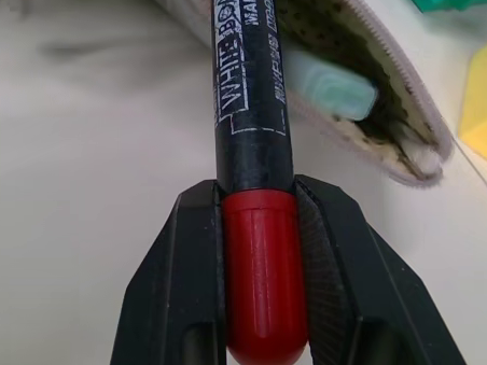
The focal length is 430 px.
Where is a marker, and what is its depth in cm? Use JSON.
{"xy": [265, 292], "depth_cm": 7.4}
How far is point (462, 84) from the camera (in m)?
0.322
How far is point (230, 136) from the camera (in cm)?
9.7
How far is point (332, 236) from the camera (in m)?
0.069
